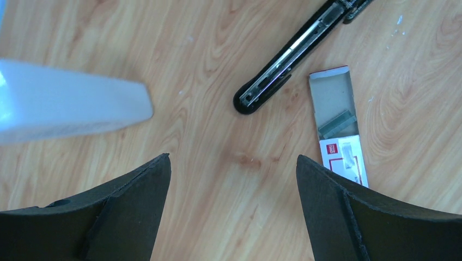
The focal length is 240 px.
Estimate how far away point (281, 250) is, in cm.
27.7
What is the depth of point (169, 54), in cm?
28.8
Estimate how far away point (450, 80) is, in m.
0.221
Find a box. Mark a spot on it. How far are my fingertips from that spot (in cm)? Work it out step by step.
Where the fingertips would meet: pixel (232, 160), depth ~ 14.9 cm
Box: pixel (331, 86), depth ~ 24.5 cm
Ahead = object depth - fingertip depth = 24.5 - 14.9 = 9.6 cm
Right of the fingertips ~ 10.2 cm
Down from the fingertips ~ -6.6 cm
Total distance = sqrt(ahead**2 + right**2 + down**2) = sqrt(9.6**2 + 10.2**2 + (-6.6)**2) = 15.5 cm
